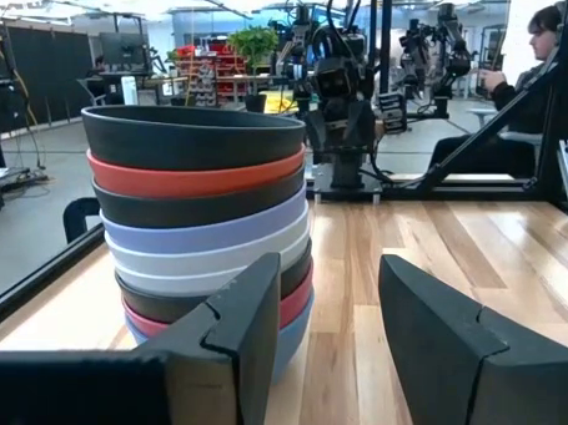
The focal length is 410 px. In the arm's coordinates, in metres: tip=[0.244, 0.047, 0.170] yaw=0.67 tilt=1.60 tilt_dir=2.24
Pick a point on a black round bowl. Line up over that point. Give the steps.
Black round bowl: pixel (151, 137)
Where the gripper would land: below the picture
Error right in the picture ≈ -0.091 m
Error up in the picture ≈ 0.120 m
Picture right, in the arm's axes = (cos(yaw), sin(yaw)) = (cos(0.67), sin(0.67)) = (0.784, 0.621)
Picture up, in the arm's axes = (-sin(yaw), cos(yaw)) = (-0.621, 0.784)
Move = error right × picture right + error up × picture up = -0.091 × (0.784, 0.621) + 0.120 × (-0.621, 0.784) = (-0.146, 0.038) m
New position = tip + move = (0.244, 0.047) + (-0.146, 0.038) = (0.098, 0.085) m
Distance to move = √((-0.146)² + 0.038²) = 0.151 m
Already lined up (within 0.02 m)? 0.151 ≥ 0.02, so no
